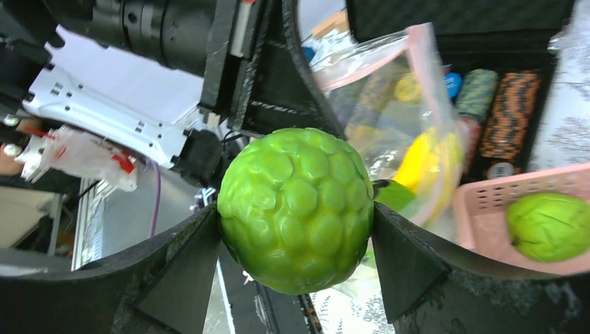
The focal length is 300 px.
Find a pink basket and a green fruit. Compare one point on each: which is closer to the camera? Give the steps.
Pink basket: pixel (484, 197), depth: about 32.0 cm
Green fruit: pixel (296, 197), depth: about 10.8 cm
Comparison: 10.8 < 32.0
Closer: green fruit
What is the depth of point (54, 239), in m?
2.156
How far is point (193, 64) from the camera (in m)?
0.188
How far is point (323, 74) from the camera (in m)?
0.207
